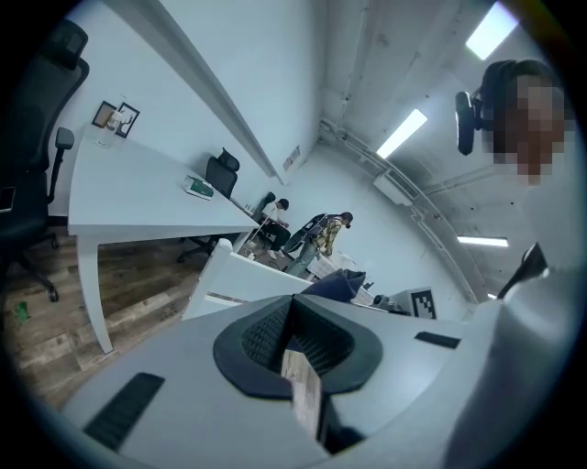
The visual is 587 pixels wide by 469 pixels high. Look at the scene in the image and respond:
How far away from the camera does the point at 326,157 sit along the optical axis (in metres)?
3.108

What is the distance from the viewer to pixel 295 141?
7.299 feet

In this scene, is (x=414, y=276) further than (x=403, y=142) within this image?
Yes

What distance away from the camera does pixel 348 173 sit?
3.047 meters

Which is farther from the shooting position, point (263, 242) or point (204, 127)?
point (263, 242)

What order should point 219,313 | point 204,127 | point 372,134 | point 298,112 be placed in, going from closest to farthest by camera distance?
1. point 219,313
2. point 204,127
3. point 298,112
4. point 372,134

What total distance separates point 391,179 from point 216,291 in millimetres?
3193

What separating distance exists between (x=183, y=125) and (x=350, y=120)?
8.702 ft

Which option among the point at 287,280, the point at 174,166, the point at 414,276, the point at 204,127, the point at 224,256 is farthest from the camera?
the point at 414,276

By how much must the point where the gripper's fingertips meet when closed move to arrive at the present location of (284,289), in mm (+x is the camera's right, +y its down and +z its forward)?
(-26, 90, 215)

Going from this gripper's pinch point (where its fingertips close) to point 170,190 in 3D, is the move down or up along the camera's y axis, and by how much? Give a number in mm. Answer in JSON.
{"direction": "up", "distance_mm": 219}

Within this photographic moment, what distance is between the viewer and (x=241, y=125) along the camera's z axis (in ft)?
4.072

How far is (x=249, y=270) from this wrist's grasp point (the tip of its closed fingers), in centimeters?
17.8

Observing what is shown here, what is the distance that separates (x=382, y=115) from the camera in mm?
1561

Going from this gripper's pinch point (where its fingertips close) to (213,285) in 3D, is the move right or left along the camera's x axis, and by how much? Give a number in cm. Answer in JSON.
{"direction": "left", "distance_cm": 15.7}

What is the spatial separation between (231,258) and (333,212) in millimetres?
3118

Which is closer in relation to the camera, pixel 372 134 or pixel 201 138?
pixel 201 138

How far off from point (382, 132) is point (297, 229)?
2602 millimetres

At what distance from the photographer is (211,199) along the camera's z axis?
0.732 meters

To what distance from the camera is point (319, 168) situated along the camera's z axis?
3.138 metres

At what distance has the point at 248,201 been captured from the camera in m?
2.505

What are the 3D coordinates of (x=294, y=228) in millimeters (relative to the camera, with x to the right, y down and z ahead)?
(65, -78, 3223)

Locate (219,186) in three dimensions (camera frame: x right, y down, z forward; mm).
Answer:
(-746, -470, 1293)

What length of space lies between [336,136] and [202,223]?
3.195 metres

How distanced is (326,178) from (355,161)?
2.878 ft

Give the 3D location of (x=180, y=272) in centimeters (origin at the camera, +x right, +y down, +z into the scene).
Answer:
(-92.0, 33.6, 93.2)

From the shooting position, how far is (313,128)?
7.779 feet
